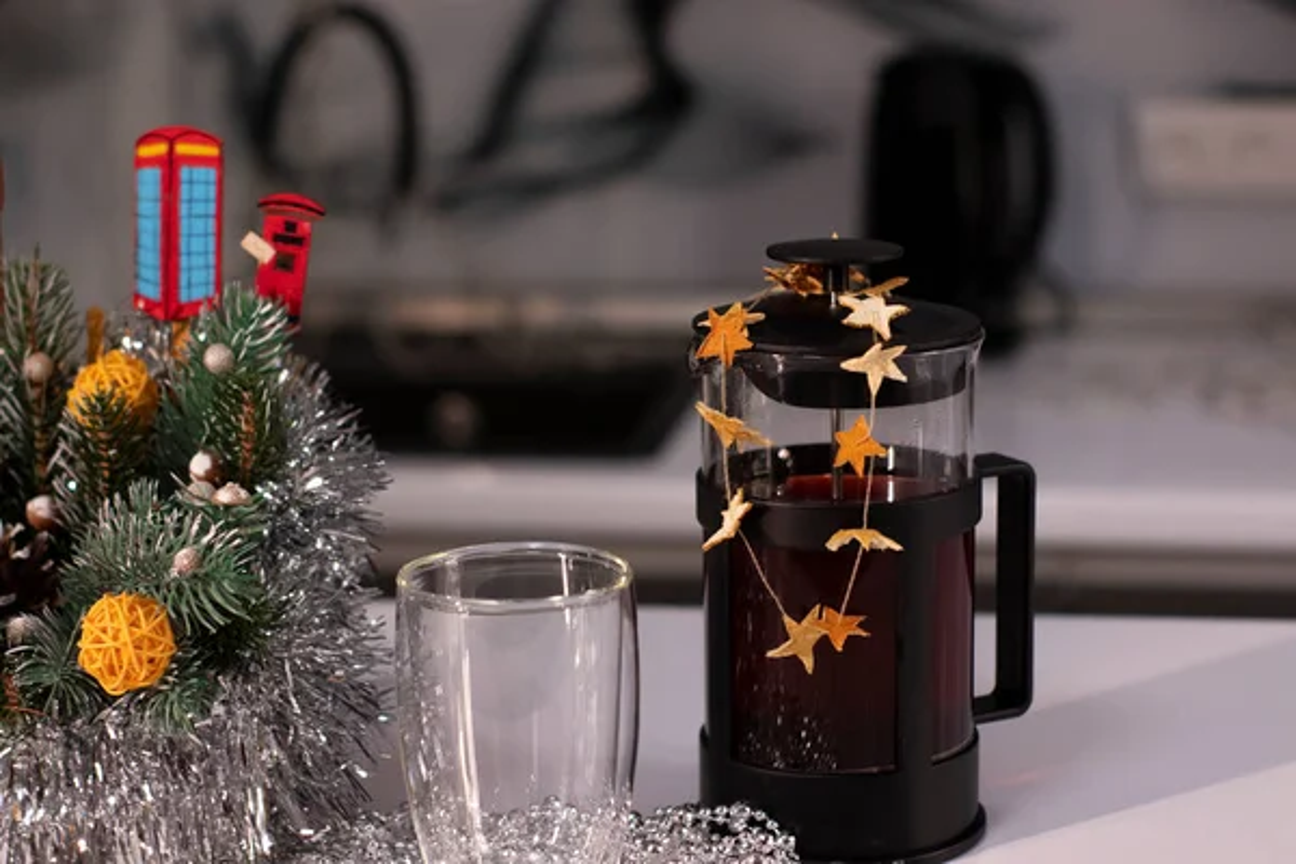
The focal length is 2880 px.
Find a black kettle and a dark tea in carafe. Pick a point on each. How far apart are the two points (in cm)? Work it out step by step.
Black kettle: pixel (962, 180), depth ≈ 216.0 cm
Dark tea in carafe: pixel (865, 664), depth ≈ 100.3 cm
Offset in the image plane ≈ 31.4 cm
Depth offset = 216.0 - 100.3 = 115.7 cm
Total distance = sqrt(offset in the image plane^2 + depth offset^2) = sqrt(31.4^2 + 115.7^2) = 119.9 cm
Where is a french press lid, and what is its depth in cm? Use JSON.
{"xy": [826, 342], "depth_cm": 97.9}
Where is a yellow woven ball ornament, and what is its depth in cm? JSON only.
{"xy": [126, 642], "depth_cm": 91.4}
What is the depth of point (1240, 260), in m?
2.226
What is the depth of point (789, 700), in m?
1.007
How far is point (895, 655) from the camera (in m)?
1.002
